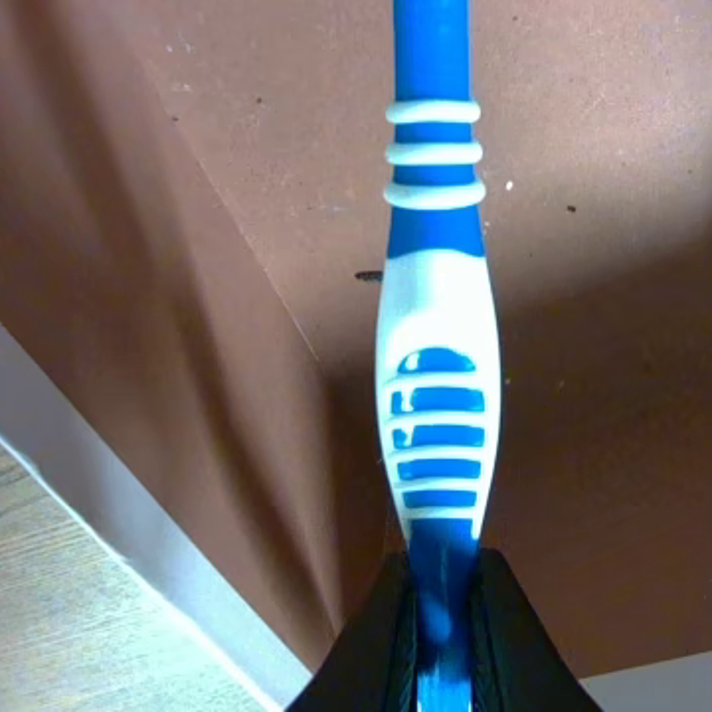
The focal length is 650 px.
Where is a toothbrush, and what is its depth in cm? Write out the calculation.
Location: (438, 368)
Edge pixels: (376, 356), (497, 356)
Span in the image = 497 − 376 = 121 px
Actual span ≈ 1.4 cm
Distance from the camera = focal length × actual span ÷ span in the image = 650 × 1.4 ÷ 121 = 7.5 cm
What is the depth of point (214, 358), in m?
0.135
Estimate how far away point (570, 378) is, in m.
0.187
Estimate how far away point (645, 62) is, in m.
0.142
